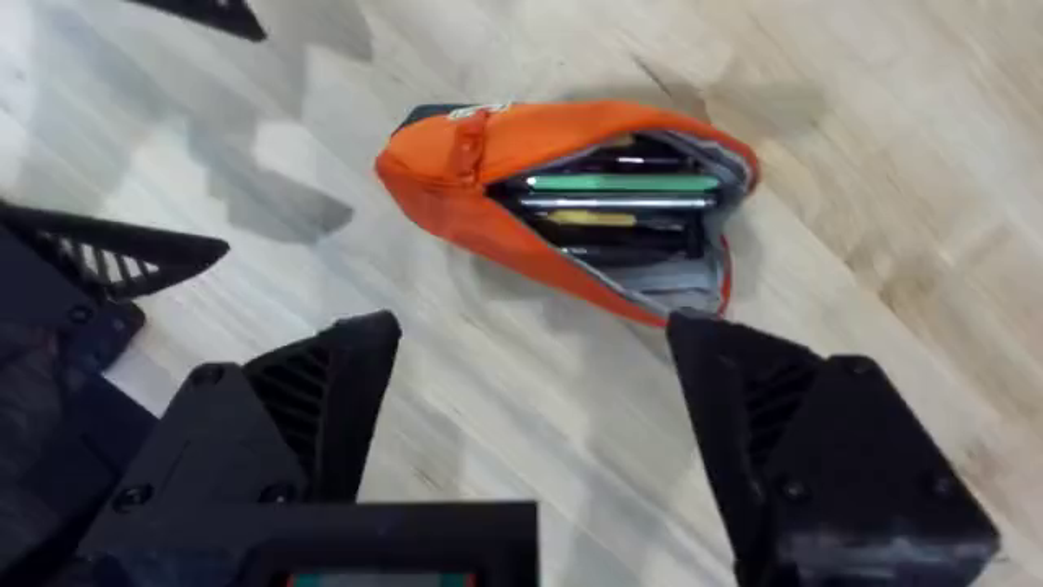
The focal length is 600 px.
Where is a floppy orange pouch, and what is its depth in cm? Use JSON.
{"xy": [465, 160], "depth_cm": 31.6}
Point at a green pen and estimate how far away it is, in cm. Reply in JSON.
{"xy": [584, 181], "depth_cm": 36.7}
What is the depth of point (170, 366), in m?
0.465
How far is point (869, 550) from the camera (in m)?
0.098
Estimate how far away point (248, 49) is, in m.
0.398
